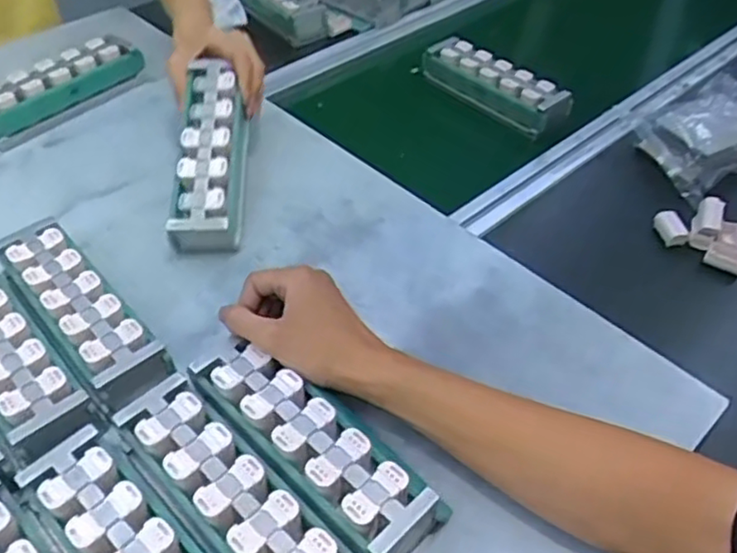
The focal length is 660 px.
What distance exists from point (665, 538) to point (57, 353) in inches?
16.46

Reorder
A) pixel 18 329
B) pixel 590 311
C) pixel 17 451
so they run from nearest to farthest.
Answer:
pixel 17 451 → pixel 18 329 → pixel 590 311

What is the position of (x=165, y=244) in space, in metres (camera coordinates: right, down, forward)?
(-0.185, -0.029, 0.602)

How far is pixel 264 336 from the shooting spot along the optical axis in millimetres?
463

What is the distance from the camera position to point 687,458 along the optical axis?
40.3cm

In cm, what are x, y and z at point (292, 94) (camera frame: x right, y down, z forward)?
(-11.9, -28.5, 103.7)

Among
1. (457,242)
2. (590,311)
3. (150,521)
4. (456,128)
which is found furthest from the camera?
(456,128)

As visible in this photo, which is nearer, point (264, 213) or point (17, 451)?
point (17, 451)

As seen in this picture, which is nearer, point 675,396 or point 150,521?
point 150,521

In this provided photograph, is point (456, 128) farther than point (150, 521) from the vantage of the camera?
Yes

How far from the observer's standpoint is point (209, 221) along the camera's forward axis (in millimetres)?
565

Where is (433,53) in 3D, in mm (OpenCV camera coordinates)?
(88, -303, 897)

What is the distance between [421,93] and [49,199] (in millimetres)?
517

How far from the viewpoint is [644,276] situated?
654 millimetres

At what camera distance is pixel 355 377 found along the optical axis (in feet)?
1.508

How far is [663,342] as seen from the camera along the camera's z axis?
2.107ft

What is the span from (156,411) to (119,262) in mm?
194

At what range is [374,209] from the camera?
655 mm

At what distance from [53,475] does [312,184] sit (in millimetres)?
374

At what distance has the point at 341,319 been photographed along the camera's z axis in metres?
0.482

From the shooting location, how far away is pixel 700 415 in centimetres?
51.6

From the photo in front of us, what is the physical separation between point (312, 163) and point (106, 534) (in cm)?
42.5

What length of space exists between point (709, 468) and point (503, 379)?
0.182m
